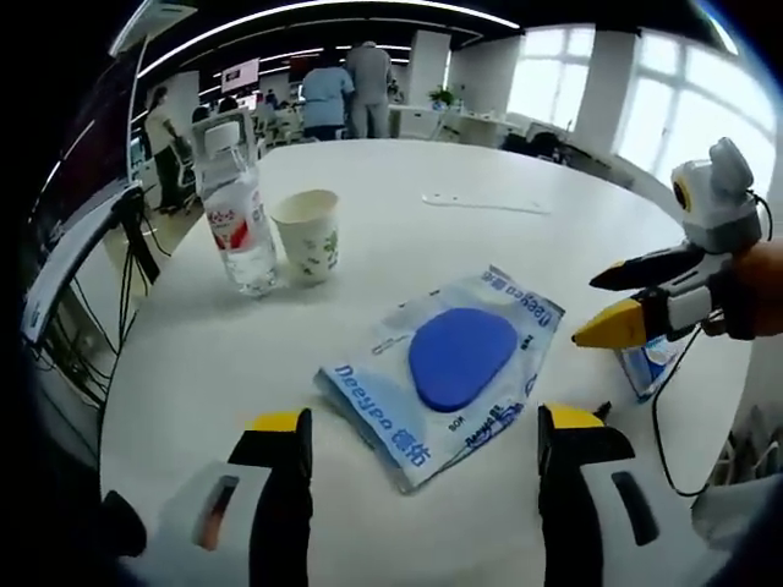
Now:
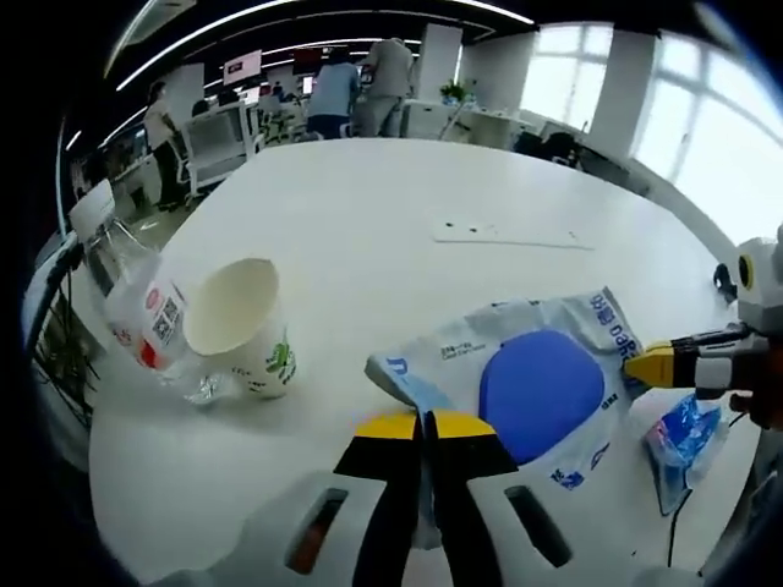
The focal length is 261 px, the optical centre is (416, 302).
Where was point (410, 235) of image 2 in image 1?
[409, 200]
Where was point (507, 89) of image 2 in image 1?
[494, 93]
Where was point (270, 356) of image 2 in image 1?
[329, 236]
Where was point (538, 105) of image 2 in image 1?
[524, 107]
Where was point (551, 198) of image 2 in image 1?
[523, 181]
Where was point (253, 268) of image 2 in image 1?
[317, 195]
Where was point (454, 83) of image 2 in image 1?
[443, 88]
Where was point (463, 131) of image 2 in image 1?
[452, 135]
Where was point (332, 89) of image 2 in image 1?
[325, 96]
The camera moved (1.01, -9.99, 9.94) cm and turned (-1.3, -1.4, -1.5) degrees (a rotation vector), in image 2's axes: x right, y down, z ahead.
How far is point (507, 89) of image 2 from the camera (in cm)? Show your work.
Same point in image 1: (494, 93)
Lens distortion: too large to triangulate
Depth by eye ≈ 318.1 cm
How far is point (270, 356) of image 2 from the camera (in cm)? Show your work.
Same point in image 1: (329, 236)
Lens distortion: too large to triangulate
Depth by eye ≈ 13.2 cm
